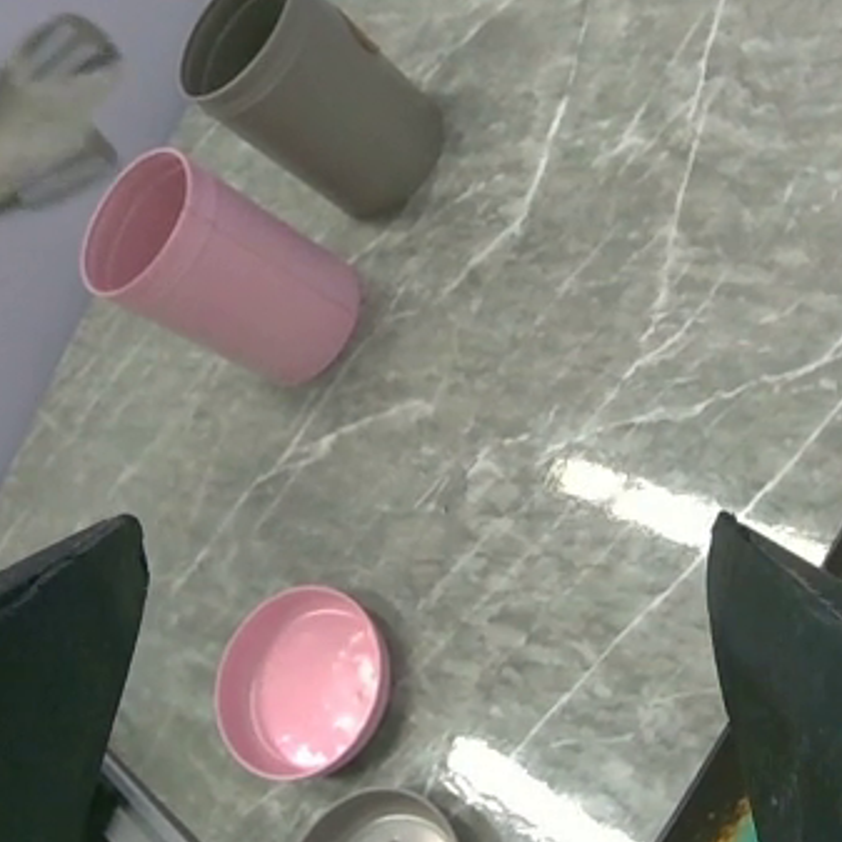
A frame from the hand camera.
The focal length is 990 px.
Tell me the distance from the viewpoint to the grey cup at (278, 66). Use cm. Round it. That's 60 cm.
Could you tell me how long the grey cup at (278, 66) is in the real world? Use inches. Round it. 7 in end to end.
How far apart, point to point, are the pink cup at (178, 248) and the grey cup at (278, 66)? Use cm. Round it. Roughly 13 cm in a straight line.
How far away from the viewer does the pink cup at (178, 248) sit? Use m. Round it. Maybe 0.59 m.
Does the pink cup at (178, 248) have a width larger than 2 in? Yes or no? yes
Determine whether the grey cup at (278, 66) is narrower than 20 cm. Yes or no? yes
